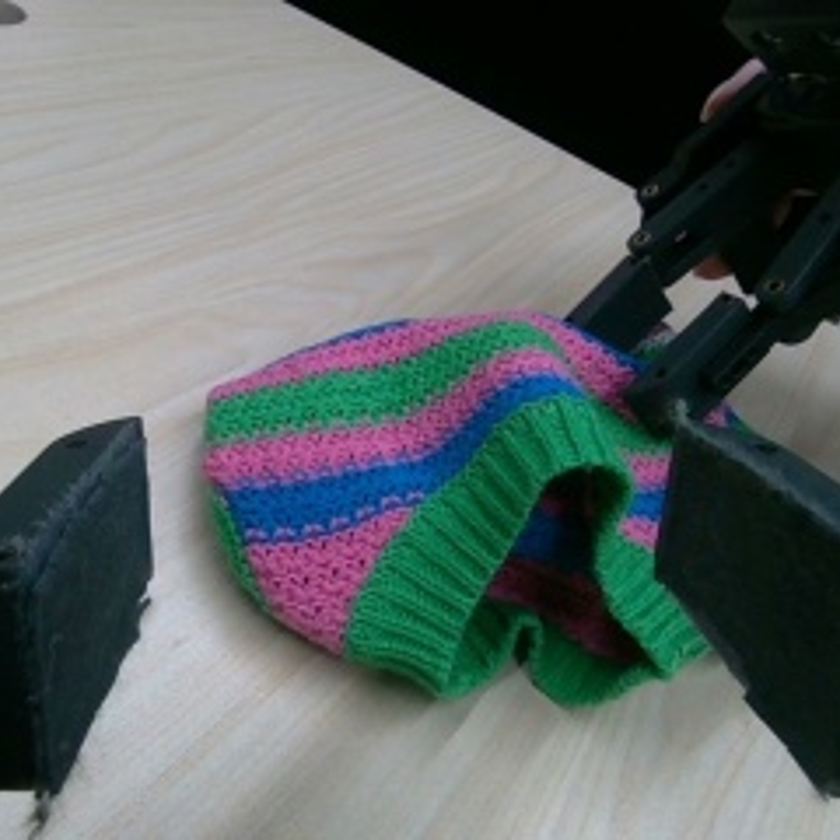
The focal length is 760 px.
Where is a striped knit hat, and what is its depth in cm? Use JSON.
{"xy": [435, 463], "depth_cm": 18.1}
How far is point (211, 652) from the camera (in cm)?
16.9
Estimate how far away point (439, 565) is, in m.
0.168
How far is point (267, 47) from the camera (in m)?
0.473
